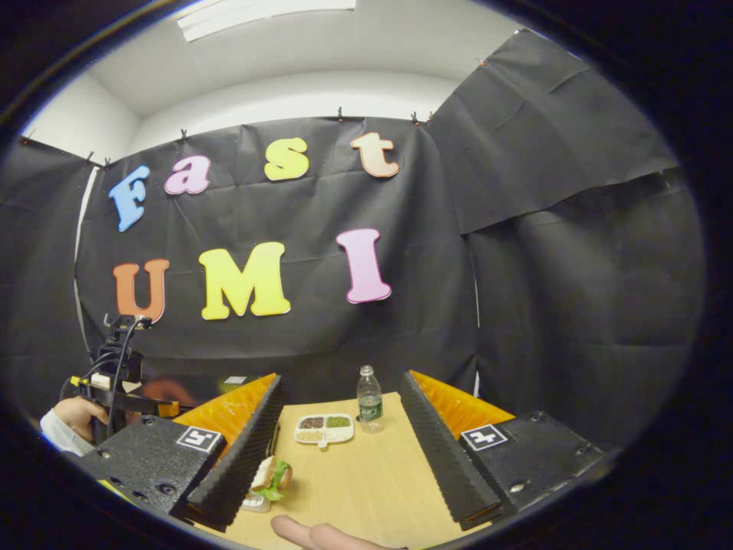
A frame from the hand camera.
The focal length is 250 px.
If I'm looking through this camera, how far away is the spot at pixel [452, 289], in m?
0.973 m
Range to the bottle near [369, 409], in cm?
53.8 cm
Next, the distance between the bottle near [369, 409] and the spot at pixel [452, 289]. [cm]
63.5 cm
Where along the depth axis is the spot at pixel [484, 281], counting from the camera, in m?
0.908 m
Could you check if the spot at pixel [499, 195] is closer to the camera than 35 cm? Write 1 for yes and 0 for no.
0
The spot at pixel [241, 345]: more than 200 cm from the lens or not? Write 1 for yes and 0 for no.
0
